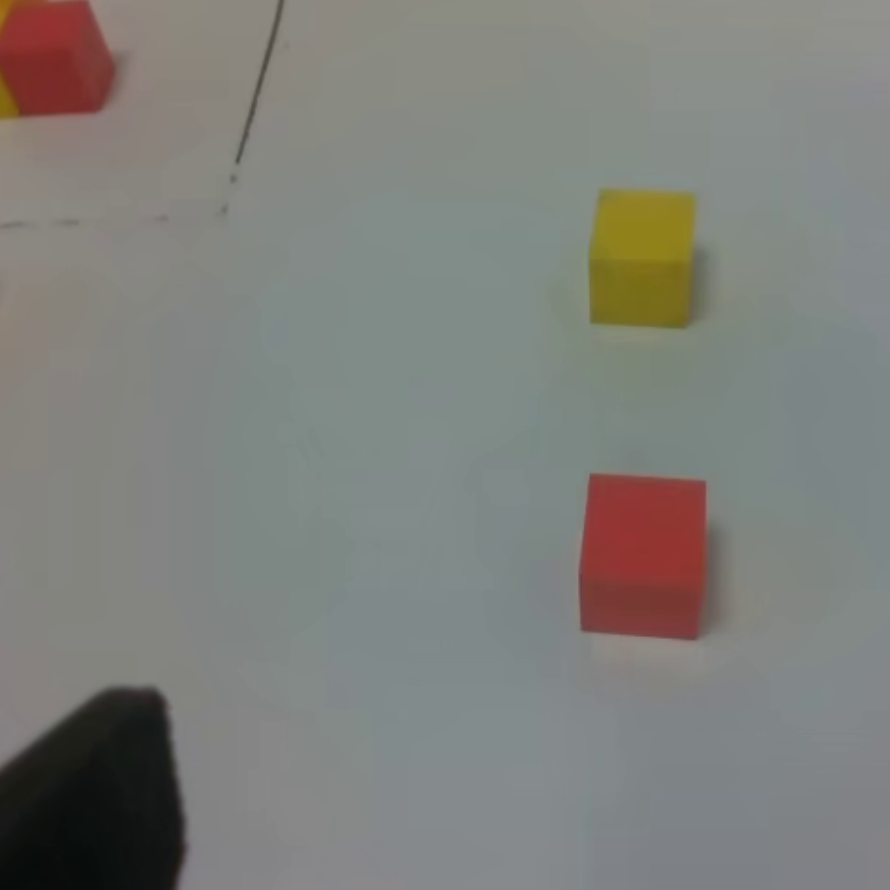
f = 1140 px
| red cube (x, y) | (643,552) |
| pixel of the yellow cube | (643,260) |
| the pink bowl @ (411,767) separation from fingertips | No pink bowl visible. |
